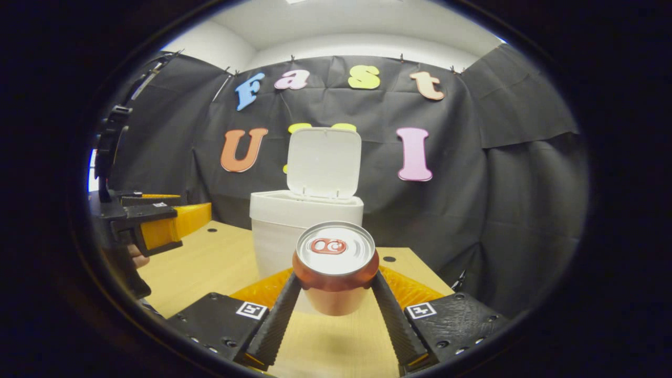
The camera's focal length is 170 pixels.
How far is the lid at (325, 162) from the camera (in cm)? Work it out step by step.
Real size ≈ 18.8 cm
Edges: (287, 159), (359, 165)
Size in pixels = sqrt((359 - 287)^2 + (165 - 159)^2) = 72 px
Distance = focal length * real size / size in pixels = 170 * 18.8 / 72 = 44.4 cm
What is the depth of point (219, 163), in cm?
82.0
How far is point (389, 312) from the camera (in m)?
0.072
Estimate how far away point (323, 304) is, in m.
0.112
